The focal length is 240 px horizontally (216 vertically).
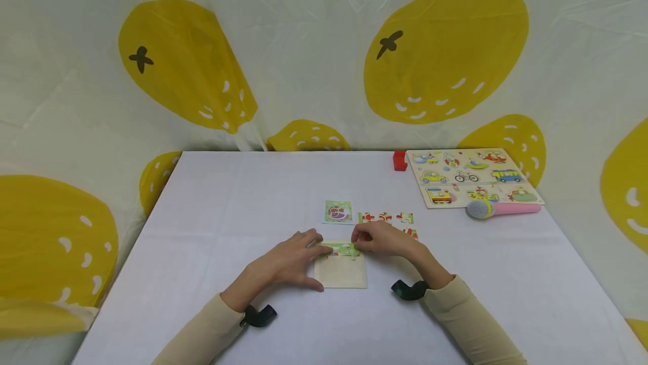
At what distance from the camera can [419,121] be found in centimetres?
65.2

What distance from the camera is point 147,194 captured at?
62.8 centimetres

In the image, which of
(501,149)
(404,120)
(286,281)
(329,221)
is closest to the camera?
(286,281)

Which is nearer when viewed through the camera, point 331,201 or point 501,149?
point 331,201

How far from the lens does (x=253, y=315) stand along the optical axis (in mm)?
433

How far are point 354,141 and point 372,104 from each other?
0.460 feet

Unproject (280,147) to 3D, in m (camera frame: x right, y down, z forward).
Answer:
(-0.119, -0.118, 0.742)

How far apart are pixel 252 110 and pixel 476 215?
62.0 cm

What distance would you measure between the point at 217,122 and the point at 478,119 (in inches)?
27.94

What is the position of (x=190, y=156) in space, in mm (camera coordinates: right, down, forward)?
(-396, -88, 737)

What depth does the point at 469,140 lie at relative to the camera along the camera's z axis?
710mm

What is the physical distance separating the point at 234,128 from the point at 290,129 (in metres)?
0.157

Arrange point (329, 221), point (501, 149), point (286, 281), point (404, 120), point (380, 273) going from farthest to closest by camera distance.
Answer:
point (501, 149), point (404, 120), point (329, 221), point (380, 273), point (286, 281)

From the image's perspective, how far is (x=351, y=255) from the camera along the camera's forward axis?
52.7 centimetres

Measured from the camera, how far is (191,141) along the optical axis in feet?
2.354

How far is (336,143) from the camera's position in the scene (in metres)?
0.736

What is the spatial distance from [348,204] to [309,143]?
255 millimetres

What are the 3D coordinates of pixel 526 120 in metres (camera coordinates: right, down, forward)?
(0.531, -0.173, 0.606)

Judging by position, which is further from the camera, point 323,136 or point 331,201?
point 323,136

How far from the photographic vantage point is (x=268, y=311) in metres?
0.436

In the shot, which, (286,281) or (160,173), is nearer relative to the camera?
(286,281)

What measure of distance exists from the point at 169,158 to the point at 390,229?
0.662 meters

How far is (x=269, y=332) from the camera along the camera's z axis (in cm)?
44.0
